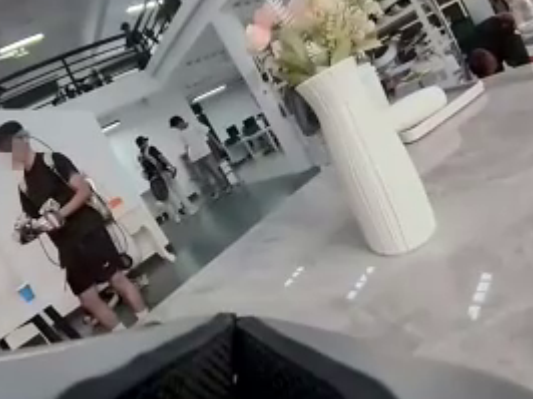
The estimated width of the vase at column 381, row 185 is 8.0 cm.
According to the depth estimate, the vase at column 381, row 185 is 32.5 cm from the camera.
